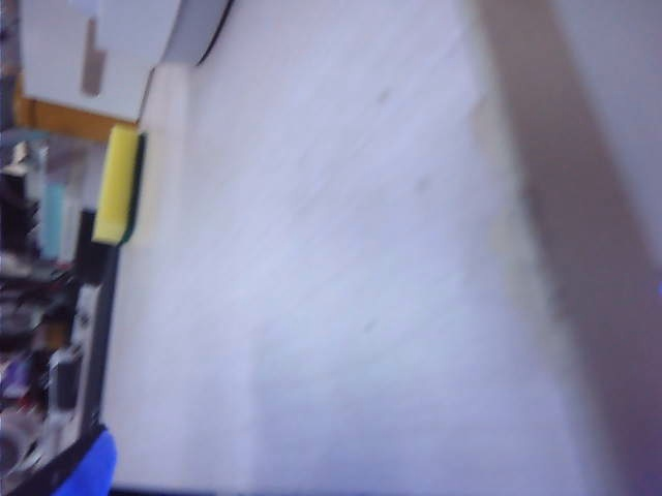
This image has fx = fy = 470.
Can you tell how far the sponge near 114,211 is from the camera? 44.9 centimetres
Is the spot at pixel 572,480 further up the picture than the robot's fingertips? No
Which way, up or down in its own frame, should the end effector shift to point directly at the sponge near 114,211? Down
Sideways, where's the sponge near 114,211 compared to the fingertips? Left: 21.0 centimetres
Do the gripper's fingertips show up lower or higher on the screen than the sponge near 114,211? Lower
